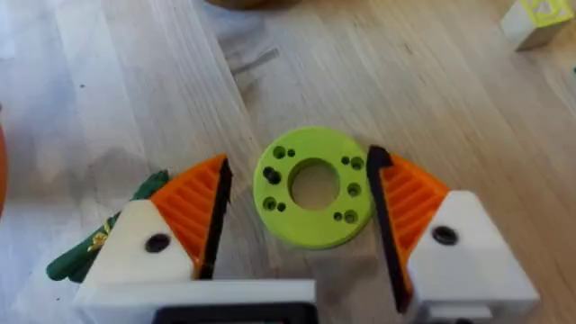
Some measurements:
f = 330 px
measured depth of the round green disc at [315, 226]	23.5 cm.
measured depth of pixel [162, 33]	31.9 cm.
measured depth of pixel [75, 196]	27.3 cm.
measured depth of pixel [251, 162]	27.3 cm.
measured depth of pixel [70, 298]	24.7 cm.
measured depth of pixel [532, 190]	25.5 cm.
